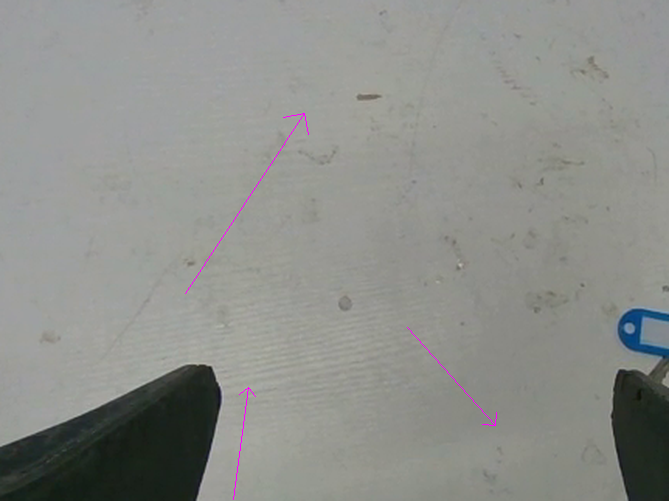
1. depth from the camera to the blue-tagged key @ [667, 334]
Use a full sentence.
The distance between the camera and the blue-tagged key @ [667, 334] comes out to 13.6 inches.
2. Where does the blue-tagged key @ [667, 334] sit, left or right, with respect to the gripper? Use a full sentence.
To line up with the blue-tagged key @ [667, 334], the gripper must shift right.
